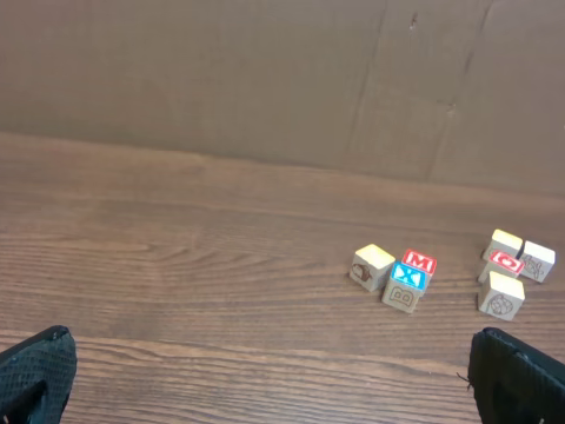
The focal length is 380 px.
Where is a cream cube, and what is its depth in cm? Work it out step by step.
Location: (373, 267)
Edge pixels: (359, 283), (379, 248)
Span in the image = √((379 − 359)² + (283 − 248)²) = 40 px
Actual span ≈ 3.9 cm
Distance = focal length × actual span ÷ span in the image = 380 × 3.9 ÷ 40 = 37.0 cm
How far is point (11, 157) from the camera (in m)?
0.507
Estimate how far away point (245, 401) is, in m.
0.256
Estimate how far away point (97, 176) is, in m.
0.494
